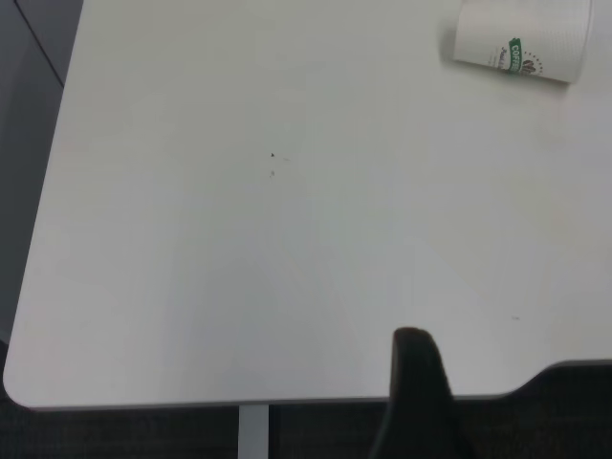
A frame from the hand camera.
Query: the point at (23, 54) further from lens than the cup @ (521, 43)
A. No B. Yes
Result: B
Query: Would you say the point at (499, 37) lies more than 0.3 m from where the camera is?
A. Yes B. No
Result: A
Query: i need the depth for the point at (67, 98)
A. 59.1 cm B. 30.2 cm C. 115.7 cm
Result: A
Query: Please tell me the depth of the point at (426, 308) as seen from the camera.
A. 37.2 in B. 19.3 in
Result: B
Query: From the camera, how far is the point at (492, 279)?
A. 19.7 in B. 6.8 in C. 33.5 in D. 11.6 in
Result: A
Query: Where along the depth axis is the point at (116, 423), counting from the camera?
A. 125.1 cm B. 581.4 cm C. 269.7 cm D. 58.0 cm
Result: A
